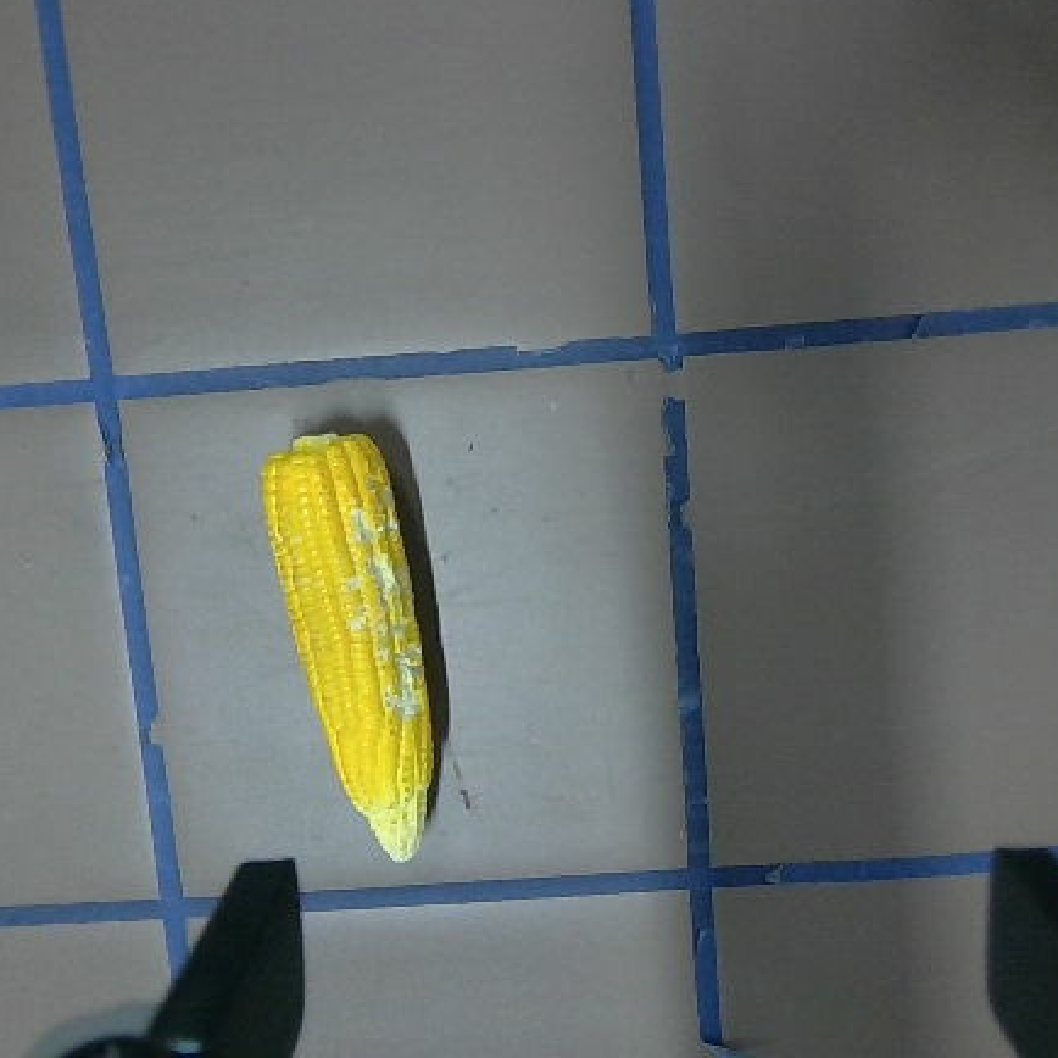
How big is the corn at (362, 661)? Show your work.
Physical size ≈ 18.5 cm
Edges: (315, 437), (404, 859)
Size in pixels = √((404 − 315)² + (859 − 437)²) = 431 px
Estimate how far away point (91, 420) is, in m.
0.48
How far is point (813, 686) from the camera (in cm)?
49.0
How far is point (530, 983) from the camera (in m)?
0.52
